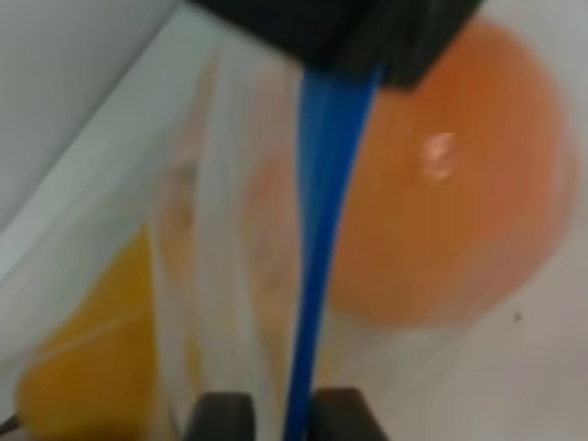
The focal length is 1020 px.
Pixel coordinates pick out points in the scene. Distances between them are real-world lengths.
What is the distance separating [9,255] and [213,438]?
0.363 metres

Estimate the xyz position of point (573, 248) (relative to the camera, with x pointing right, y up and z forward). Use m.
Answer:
(0.081, -0.008, 0.301)

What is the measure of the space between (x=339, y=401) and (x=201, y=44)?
13.54 inches

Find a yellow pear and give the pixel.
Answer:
[100,367]

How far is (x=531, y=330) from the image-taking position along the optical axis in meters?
0.292

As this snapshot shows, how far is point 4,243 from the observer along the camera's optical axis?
0.455 meters

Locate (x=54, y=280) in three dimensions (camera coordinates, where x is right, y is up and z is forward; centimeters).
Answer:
(-10.0, -2.5, 42.5)

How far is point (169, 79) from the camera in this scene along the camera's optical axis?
1.464ft

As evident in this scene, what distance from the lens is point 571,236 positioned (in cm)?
30.3

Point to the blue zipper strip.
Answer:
[317, 233]

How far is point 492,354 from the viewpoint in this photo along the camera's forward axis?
0.963 feet

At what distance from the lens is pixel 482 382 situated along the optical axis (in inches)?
11.40

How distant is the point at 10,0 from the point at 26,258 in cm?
11.1

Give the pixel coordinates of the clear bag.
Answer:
[218,197]

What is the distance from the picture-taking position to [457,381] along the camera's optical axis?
11.57 inches

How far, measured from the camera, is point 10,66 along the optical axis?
447 millimetres
